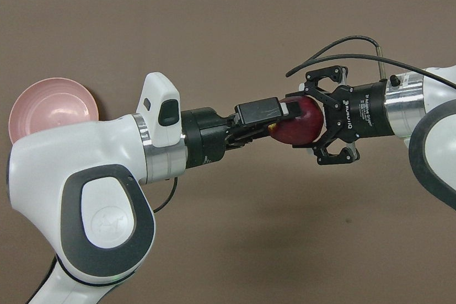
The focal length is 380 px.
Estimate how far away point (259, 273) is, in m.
0.829
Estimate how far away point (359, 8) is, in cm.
92.4
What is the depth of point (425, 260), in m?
0.844
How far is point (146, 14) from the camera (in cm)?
91.2
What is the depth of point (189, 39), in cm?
90.1
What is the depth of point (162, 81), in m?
0.442
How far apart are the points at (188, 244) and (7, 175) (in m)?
0.521
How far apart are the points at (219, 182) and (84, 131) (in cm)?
46.8
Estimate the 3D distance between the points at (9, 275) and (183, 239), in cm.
37.7
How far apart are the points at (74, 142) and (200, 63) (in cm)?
51.3
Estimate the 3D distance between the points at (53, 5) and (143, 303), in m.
0.727
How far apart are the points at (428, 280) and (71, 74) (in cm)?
93.9
